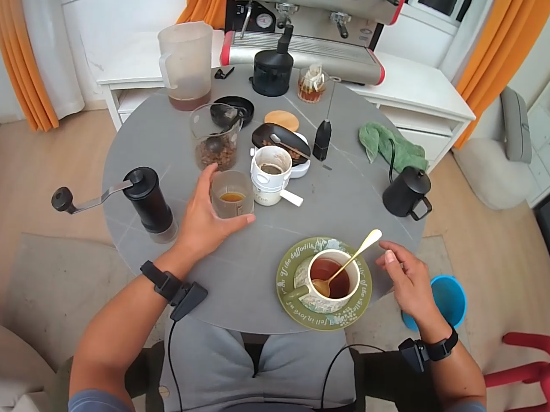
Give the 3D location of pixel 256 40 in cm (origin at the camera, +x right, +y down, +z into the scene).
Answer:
(-6.9, -58.3, 79.8)

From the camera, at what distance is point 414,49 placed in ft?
4.011

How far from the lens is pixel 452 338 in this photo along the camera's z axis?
315 millimetres

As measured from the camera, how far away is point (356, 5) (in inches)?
26.83

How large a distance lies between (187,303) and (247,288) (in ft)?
0.340

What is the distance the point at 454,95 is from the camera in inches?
43.05

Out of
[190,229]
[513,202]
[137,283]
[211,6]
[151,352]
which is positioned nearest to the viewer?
[137,283]

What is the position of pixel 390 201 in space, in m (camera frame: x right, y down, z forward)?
(0.246, -0.007, 0.525)

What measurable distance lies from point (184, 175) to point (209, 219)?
17.1cm

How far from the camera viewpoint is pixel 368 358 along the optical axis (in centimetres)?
61.9

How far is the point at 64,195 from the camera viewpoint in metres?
0.273

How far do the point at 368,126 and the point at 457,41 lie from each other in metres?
1.243

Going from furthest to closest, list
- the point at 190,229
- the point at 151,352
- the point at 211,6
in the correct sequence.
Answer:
the point at 211,6, the point at 151,352, the point at 190,229

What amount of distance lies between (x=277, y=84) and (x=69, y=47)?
1.350 meters

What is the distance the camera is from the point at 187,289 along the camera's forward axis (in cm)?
36.9

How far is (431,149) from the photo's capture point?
1263mm

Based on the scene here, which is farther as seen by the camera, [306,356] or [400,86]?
[400,86]

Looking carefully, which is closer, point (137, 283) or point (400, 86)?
point (137, 283)

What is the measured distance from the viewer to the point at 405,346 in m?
0.350

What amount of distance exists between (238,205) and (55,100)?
1613mm

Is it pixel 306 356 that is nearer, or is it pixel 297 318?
pixel 297 318

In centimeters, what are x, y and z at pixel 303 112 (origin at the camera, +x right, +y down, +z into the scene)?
(7.4, -24.8, 67.1)

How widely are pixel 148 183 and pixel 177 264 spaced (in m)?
0.119
